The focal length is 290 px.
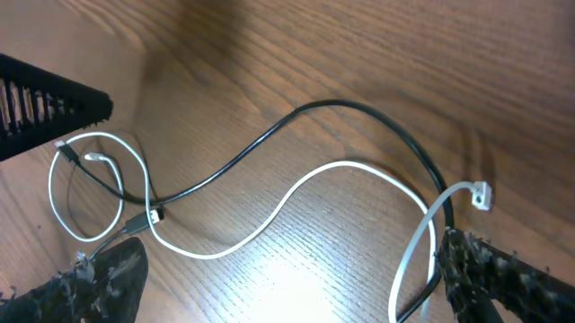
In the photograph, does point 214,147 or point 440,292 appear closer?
point 440,292

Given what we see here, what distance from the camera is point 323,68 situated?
23.8cm

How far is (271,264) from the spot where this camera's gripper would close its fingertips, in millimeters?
146

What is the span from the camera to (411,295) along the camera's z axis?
7.63 inches

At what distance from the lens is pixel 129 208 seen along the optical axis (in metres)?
0.297

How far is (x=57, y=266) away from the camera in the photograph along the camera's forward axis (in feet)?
1.076

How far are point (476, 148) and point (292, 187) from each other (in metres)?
0.131

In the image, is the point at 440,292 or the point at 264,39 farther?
the point at 264,39

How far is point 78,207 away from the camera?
32.6 cm

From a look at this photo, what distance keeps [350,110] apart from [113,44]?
29.2 centimetres

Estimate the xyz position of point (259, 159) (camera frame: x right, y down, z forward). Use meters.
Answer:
(-0.022, -0.001, 0.248)

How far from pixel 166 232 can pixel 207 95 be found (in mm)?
136

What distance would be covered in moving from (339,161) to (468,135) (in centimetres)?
8.8

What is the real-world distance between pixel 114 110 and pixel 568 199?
0.396m

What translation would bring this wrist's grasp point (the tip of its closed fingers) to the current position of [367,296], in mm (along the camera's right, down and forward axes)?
(58, 61, 109)

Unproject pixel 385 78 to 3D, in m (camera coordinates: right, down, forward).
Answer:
(0.076, -0.062, 0.219)

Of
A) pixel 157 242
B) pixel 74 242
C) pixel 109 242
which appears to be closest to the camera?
pixel 157 242

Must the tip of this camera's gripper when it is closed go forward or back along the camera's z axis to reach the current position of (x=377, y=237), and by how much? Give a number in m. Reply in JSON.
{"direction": "forward", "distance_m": 0.111}

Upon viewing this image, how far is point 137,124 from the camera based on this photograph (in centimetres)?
30.7

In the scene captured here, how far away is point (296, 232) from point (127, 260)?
15.6cm

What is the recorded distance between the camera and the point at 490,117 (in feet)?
0.625

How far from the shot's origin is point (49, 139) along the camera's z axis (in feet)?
0.541

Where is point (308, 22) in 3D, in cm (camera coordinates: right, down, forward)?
(2.0, -11.8, 24.9)

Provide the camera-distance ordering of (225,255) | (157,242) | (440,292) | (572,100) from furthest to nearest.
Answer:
(157,242) → (225,255) → (572,100) → (440,292)

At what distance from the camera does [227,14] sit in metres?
0.282

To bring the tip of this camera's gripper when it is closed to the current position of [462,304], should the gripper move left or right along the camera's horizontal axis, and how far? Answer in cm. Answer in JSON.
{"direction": "right", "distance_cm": 4.8}

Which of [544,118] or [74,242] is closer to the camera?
[544,118]
